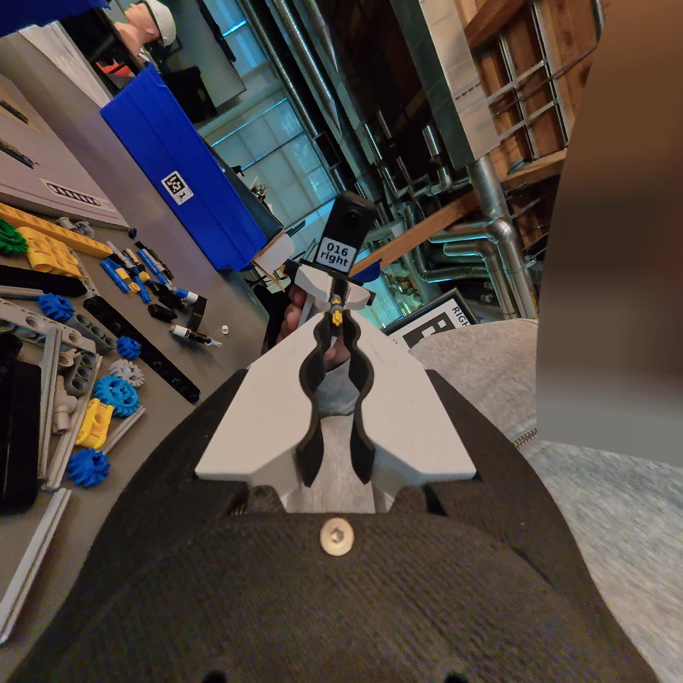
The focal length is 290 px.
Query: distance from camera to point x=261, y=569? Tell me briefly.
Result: That's 4.6 centimetres.
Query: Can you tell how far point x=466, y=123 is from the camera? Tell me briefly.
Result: Point x=466, y=123 sits about 235.5 centimetres away.
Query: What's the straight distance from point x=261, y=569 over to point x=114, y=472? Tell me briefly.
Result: Approximately 11.4 centimetres.
